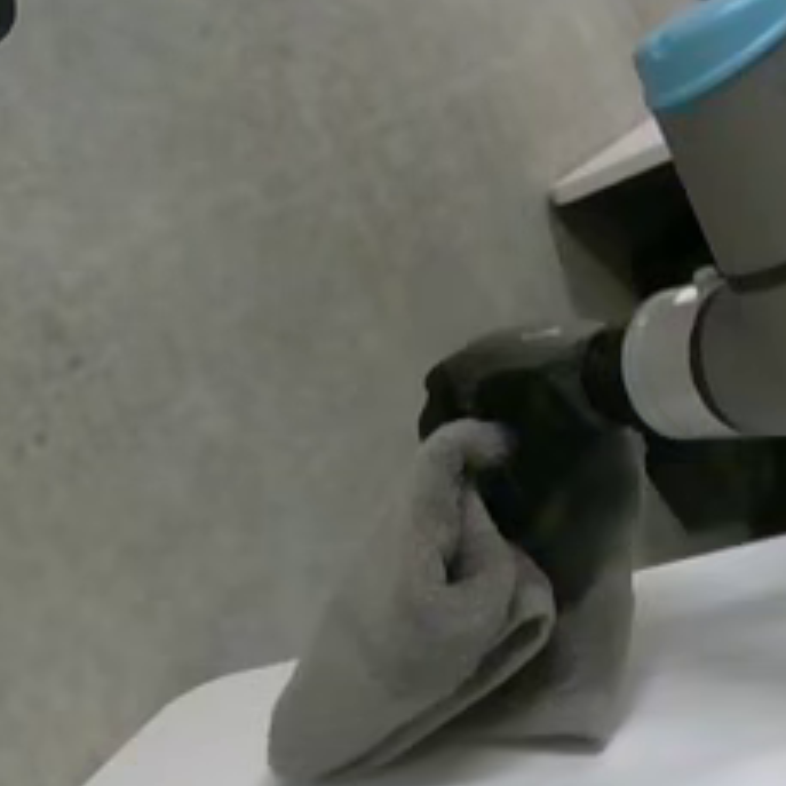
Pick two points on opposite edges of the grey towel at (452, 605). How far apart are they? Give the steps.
Actual size ~ 14.1 cm
Endpoints: (335, 599), (630, 616)
Apparent size = sqrt((630 - 335)**2 + (616 - 599)**2) = 295 px
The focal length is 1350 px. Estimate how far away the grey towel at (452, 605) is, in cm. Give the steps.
Distance = focal length * actual size / apparent size = 1350 * 14.1 / 295 = 64.5 cm
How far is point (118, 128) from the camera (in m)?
1.10
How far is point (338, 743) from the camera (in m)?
0.68
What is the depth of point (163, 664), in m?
0.98
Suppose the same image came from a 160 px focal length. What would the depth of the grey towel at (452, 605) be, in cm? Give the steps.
Distance = focal length * actual size / apparent size = 160 * 14.1 / 295 = 7.6 cm
